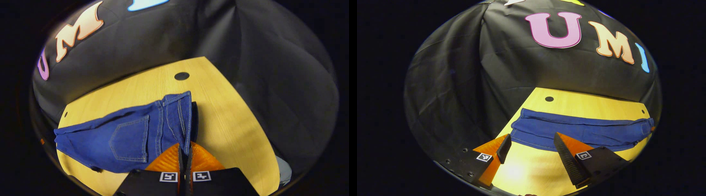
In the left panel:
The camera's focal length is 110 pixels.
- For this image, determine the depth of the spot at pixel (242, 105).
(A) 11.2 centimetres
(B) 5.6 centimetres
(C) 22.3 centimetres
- C
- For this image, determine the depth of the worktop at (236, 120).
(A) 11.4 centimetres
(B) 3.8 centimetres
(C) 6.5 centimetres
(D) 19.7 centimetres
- D
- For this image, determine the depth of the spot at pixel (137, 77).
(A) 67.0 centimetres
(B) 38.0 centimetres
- B
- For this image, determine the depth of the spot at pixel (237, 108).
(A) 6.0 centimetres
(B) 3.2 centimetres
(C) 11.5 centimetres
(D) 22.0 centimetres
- D
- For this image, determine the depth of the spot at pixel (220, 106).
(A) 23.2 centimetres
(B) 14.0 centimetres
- A
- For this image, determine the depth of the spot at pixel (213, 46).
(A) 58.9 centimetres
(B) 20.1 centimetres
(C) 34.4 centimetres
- C
